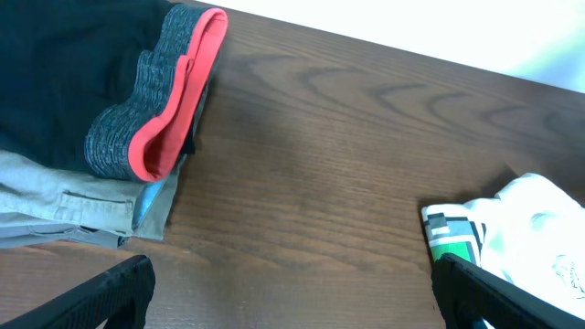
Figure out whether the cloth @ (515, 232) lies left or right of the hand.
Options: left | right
right
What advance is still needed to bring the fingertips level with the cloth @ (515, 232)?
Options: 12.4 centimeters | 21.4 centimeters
21.4 centimeters
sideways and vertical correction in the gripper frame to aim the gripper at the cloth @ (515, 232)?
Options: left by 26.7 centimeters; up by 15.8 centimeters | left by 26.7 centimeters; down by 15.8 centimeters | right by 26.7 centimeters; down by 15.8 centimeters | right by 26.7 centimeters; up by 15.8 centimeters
right by 26.7 centimeters; down by 15.8 centimeters
